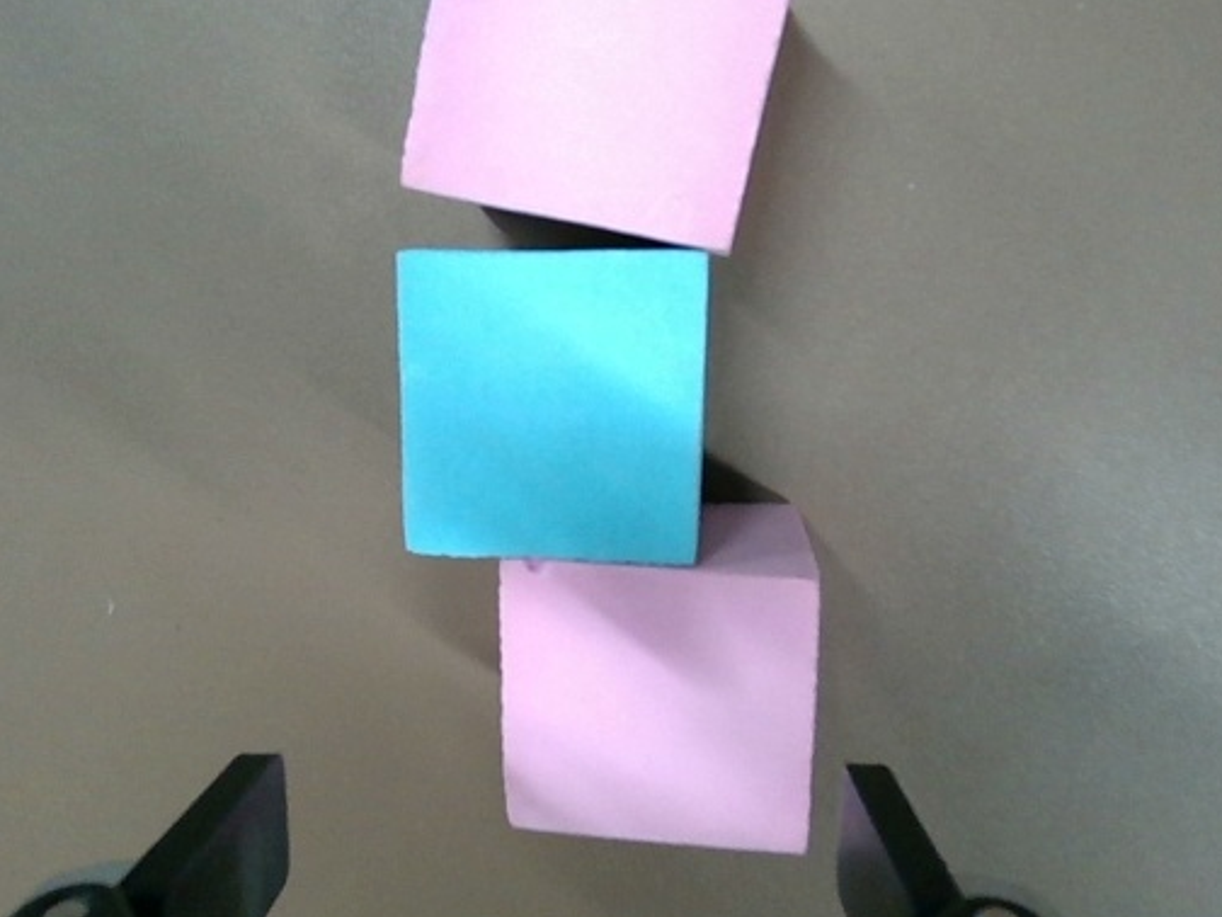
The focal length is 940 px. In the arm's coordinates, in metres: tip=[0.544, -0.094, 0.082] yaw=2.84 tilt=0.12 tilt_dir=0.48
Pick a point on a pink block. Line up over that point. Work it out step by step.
Pink block: at (660, 678)
Spot straight below the gripper: (585, 733)
Gap right in the picture ≈ 0.016 m
Gap up in the picture ≈ 0.012 m
Picture right, in the arm's axes = (cos(yaw), sin(yaw)) = (cos(2.84), sin(2.84)) = (-0.955, 0.297)
Picture up, in the arm's axes = (-sin(yaw), cos(yaw)) = (-0.297, -0.955)
Move = gap right · picture right + gap up · picture up = 0.016 · (-0.955, 0.297) + 0.012 · (-0.297, -0.955) = (-0.019, -0.007) m
Goal = tip + move = (0.544, -0.094) + (-0.019, -0.007) = (0.525, -0.101) m
Length of the move = √((-0.019)² + (-0.007)²) = 0.02025 m
Lined up before the move (within 0.02 m)? 0.02025 ≥ 0.02, so no
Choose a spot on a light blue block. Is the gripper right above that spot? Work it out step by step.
Light blue block: at (554, 403)
Spot straight below the gripper: (585, 733)
Gap right in the picture ≈ -0.004 m
Gap up in the picture ≈ 0.068 m
Picture right, in the arm's axes = (cos(yaw), sin(yaw)) = (cos(2.84), sin(2.84)) = (-0.955, 0.297)
Picture up, in the arm's axes = (-sin(yaw), cos(yaw)) = (-0.297, -0.955)
Move = gap right · picture right + gap up · picture up = -0.004 · (-0.955, 0.297) + 0.068 · (-0.297, -0.955) = (-0.016, -0.066) m
Goal = tip + move = (0.544, -0.094) + (-0.016, -0.066) = (0.528, -0.160) m
Length of the move = √((-0.016)² + (-0.066)²) = 0.068 m
Lined up (within 0.02 m)? 0.068 ≥ 0.02, so no
